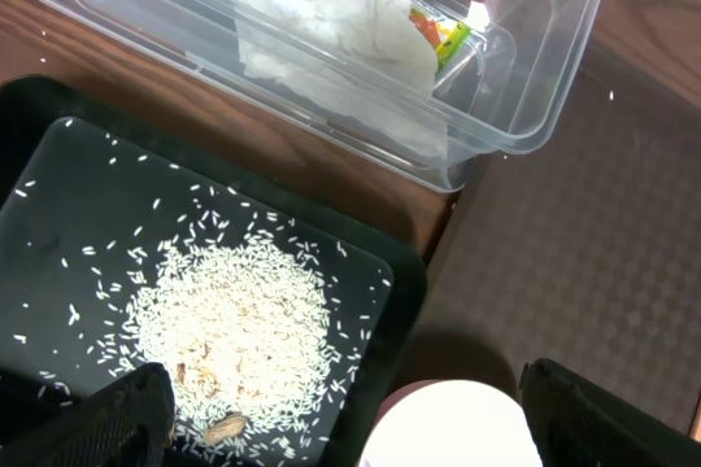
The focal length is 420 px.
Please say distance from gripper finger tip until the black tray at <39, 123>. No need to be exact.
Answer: approx. 27 cm
